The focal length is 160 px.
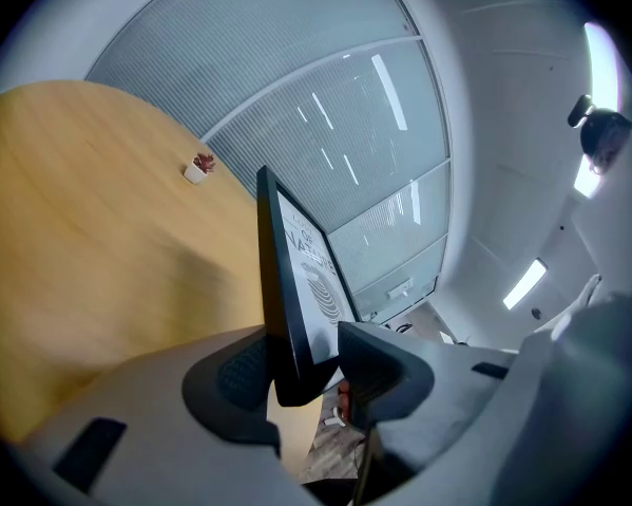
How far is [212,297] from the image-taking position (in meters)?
0.239

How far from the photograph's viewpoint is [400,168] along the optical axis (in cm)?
115.0

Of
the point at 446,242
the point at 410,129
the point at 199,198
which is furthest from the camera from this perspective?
the point at 446,242

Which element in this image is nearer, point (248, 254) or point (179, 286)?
point (179, 286)

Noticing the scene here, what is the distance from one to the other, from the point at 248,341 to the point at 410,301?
364.4 cm

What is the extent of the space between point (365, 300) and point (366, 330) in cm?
244.3

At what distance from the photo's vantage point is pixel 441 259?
2314 millimetres

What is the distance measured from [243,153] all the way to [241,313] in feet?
3.118

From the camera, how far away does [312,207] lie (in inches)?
46.60

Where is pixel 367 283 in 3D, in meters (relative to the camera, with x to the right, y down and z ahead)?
(0.679, 0.404, 2.035)

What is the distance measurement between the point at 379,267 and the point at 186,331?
6.461ft

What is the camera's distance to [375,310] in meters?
2.664

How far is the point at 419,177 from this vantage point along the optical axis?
4.103ft

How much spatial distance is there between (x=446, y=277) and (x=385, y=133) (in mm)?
3188

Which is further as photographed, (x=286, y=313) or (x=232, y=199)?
(x=232, y=199)

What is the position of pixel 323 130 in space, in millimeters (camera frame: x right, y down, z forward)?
(52, -775, 857)

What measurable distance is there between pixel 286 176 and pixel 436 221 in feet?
5.969

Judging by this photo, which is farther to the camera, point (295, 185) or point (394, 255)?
point (394, 255)

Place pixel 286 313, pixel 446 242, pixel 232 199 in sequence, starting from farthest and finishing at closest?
pixel 446 242 → pixel 232 199 → pixel 286 313

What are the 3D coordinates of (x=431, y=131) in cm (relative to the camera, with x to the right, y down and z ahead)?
(99.0, -102.0, 98.6)

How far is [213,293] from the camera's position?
24.6cm

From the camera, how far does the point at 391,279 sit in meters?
2.163

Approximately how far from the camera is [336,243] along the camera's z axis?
1466 mm
